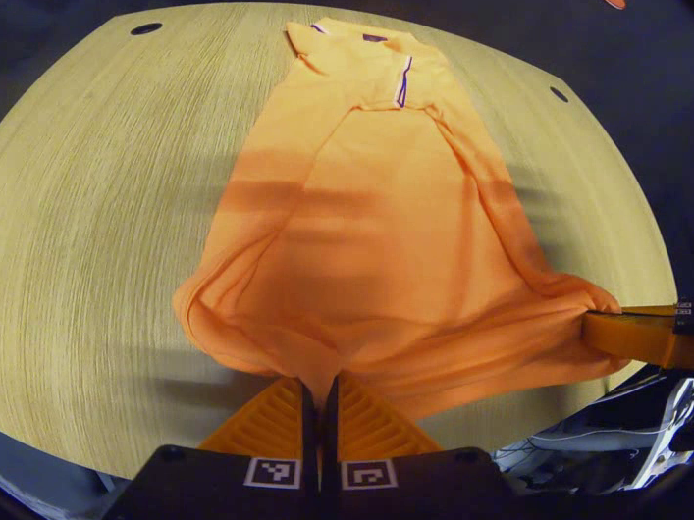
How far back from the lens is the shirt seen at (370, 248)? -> Approximately 224 millimeters
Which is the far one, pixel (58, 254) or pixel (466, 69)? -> Pixel (466, 69)
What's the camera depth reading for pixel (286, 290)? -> Approximately 196 millimeters
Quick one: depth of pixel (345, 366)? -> Approximately 173 millimeters
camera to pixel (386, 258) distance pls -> Approximately 223 millimeters
